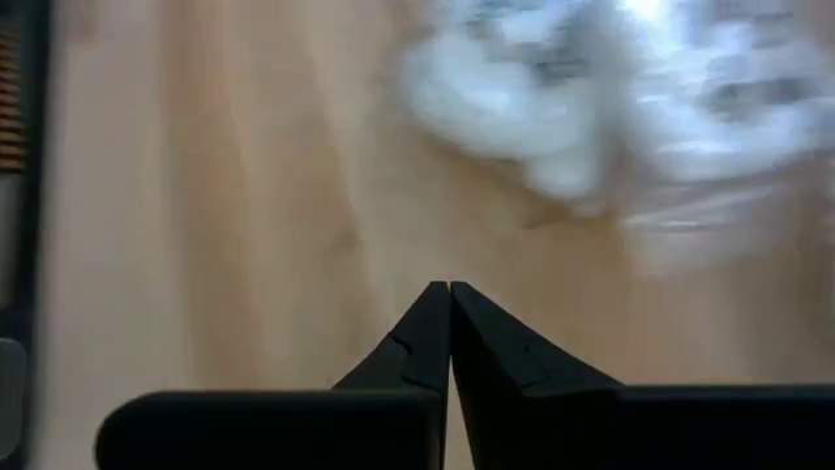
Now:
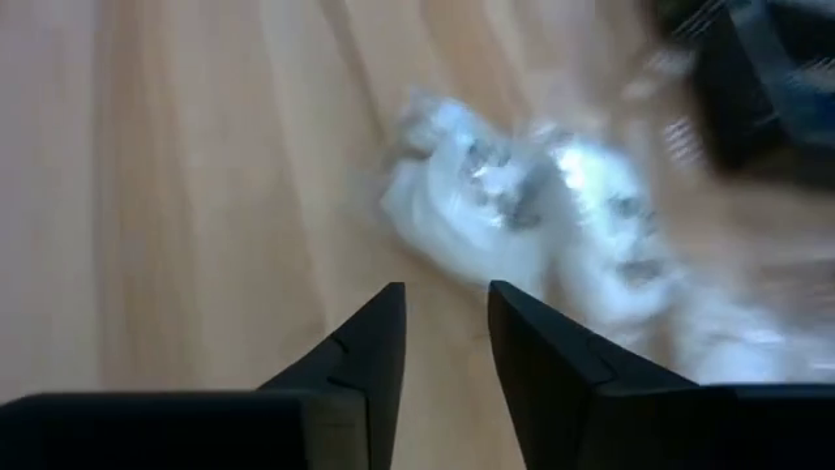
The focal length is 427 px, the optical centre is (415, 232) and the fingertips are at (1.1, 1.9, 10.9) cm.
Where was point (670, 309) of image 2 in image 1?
[824, 148]
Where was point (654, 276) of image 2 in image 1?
[788, 99]
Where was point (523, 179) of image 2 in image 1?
[563, 17]
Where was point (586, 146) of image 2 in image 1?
out of view
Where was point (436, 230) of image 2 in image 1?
[452, 109]
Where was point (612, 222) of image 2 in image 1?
[690, 32]
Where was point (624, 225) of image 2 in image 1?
[714, 34]
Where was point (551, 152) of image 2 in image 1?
out of view
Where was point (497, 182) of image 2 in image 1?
[522, 28]
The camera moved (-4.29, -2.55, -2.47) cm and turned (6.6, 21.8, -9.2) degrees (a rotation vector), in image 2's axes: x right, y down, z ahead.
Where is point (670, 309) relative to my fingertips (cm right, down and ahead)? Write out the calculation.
Match in image 1: (824, 148)
Lens distortion: small
Without the rotation = (824, 148) rotated by (-6.6, -21.8, 9.2) degrees = (588, 251)
Shift in x = 588 - 670 = -82 px
Pixels from centre = 588 - 415 = 173 px
Depth = (focal length · move right - pixels from centre · move ahead) / shift = (427 · (-4.29) - 173 · (-2.47)) / (-82) = (-1831.83 - (-427.31)) / (-82) = -1404.52 / (-82) = 17.1 cm
Right of the camera = (x - centre x) · depth / focal length = (670 - 415) · 17.1 / 427 = 10.2 cm
Down from the camera = (y - centre y) · depth / focal length = (309 - 232) · 17.1 / 427 = 3.1 cm
From the fingertips = (right, down, depth) - fingertips = (10.2, 3.1, 17.1) - (1.1, 1.9, 10.9) = (9.1, 1.2, 6.2) cm
Would the fingertips close on that exact spot? no
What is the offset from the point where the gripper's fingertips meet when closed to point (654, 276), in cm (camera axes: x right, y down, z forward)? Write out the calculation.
Match in image 1: (788, 99)
Lens distortion: small
Without the rotation = (788, 99) rotated by (-6.6, -21.8, 9.2) degrees = (570, 209)
Shift in x = 570 - 654 = -84 px
Pixels from centre = 570 - 415 = 155 px
Depth = (focal length · move right - pixels from centre · move ahead) / shift = (427 · (-4.29) - 155 · (-2.47)) / (-84) = (-1831.83 - (-382.85)) / (-84) = -1448.98 / (-84) = 17.2 cm
Right of the camera = (x - centre x) · depth / focal length = (654 - 415) · 17.2 / 427 = 9.6 cm
Down from the camera = (y - centre y) · depth / focal length = (276 - 232) · 17.2 / 427 = 1.8 cm
From the fingertips = (right, down, depth) - fingertips = (9.6, 1.8, 17.2) - (1.1, 1.9, 10.9) = (8.5, -0.1, 6.3) cm
Would the fingertips close on that exact spot? no
